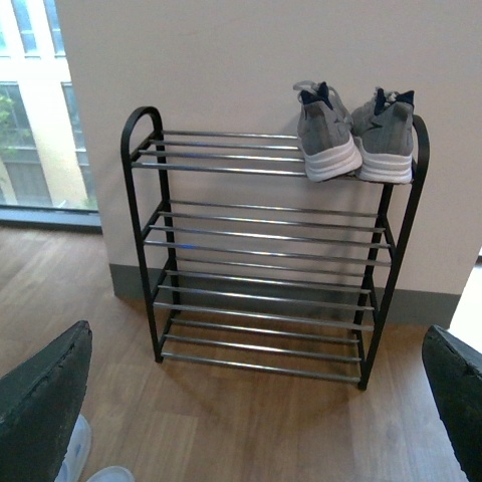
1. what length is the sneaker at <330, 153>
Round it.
5 inches
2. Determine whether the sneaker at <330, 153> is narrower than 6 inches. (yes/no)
yes
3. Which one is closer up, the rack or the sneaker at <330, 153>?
the sneaker
